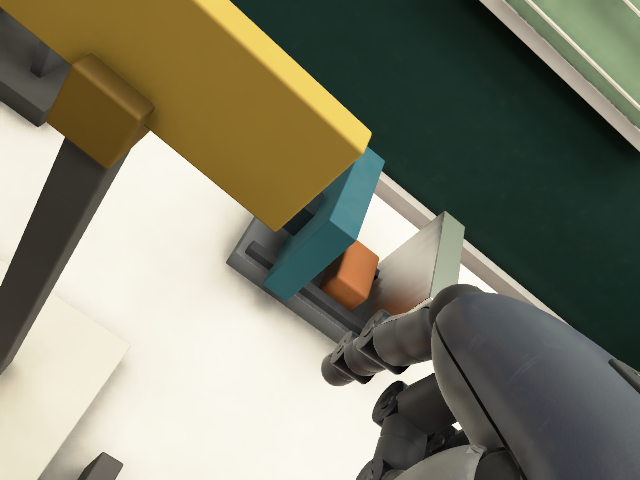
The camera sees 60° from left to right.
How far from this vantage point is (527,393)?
0.095 metres

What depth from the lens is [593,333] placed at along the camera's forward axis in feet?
9.123

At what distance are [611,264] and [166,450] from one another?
96.27 inches

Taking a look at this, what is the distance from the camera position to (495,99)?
7.211 ft

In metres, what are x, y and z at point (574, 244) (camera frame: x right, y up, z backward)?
(1.141, -0.020, -2.500)

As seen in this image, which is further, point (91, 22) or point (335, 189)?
point (335, 189)

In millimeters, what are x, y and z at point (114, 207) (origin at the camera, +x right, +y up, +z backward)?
(-251, 40, -681)

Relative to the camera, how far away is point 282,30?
226.1cm

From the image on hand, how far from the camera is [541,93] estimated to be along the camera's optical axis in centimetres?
213.6

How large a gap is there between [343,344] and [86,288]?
47.7 centimetres

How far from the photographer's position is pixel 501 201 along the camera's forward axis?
2467 mm

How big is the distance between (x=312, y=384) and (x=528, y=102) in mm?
1823

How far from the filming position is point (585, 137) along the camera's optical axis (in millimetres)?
2194

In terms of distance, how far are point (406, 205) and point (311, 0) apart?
95.1cm

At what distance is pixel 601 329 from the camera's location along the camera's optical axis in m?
2.752

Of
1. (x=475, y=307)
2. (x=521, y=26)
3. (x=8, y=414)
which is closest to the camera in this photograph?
(x=475, y=307)

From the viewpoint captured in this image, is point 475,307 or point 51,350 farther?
point 51,350

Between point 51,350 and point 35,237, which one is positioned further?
point 51,350

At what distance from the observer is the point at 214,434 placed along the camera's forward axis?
597 millimetres

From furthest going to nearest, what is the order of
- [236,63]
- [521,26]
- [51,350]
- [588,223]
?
[588,223] > [521,26] > [51,350] > [236,63]

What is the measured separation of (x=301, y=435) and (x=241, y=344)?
0.129 metres

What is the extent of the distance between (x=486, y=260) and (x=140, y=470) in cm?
230.6

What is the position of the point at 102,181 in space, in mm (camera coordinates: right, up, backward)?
(-114, 31, -293)
